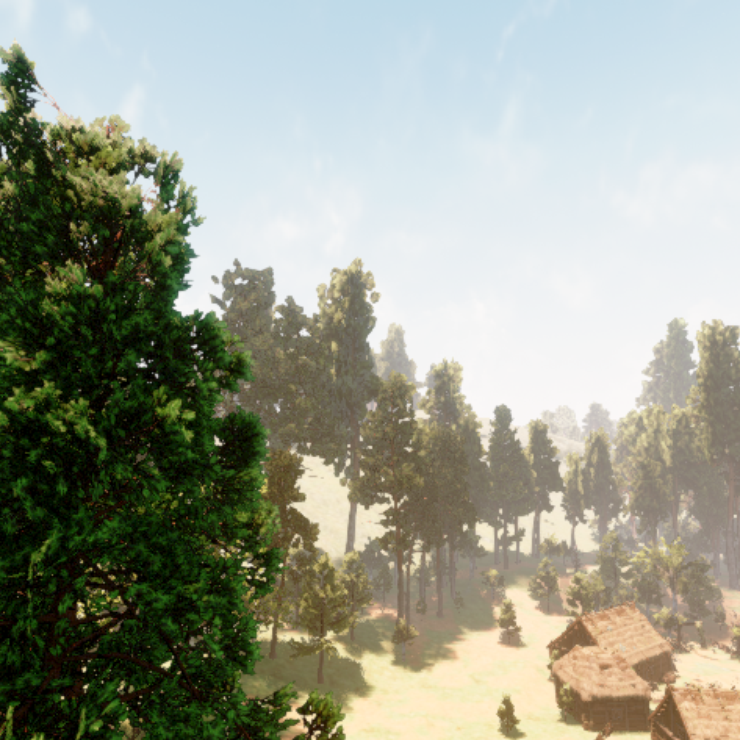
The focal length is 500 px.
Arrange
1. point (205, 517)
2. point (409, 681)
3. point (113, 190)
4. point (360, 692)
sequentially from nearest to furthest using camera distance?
point (113, 190) < point (205, 517) < point (360, 692) < point (409, 681)

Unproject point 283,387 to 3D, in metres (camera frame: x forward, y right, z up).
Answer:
(76.01, -13.36, -2.96)

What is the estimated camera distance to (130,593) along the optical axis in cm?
727

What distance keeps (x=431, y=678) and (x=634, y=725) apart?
21.1 metres

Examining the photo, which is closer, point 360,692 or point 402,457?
point 360,692

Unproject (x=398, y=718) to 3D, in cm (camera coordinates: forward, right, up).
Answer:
(4743, 272, -3485)

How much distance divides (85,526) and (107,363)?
9.42 feet

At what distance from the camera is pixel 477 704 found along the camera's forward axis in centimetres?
5104

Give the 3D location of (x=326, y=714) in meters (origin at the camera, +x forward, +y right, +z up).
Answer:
(11.40, -1.07, -8.31)

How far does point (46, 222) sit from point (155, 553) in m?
6.57

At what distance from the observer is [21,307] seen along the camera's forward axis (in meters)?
9.22

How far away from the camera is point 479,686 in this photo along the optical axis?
181 ft

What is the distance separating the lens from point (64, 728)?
6119mm

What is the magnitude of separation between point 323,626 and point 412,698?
1220 centimetres

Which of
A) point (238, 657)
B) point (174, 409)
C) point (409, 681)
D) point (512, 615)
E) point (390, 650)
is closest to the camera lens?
point (174, 409)

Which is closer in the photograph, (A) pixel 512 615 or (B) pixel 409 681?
(B) pixel 409 681

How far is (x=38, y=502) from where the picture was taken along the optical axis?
22.9 feet

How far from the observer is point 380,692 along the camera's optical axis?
5325cm

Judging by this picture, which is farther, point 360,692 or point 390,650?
point 390,650

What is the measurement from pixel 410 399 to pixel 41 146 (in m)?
67.4

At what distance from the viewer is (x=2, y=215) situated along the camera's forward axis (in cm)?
913

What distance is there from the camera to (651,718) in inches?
1759

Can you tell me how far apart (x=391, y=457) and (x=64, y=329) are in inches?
2607
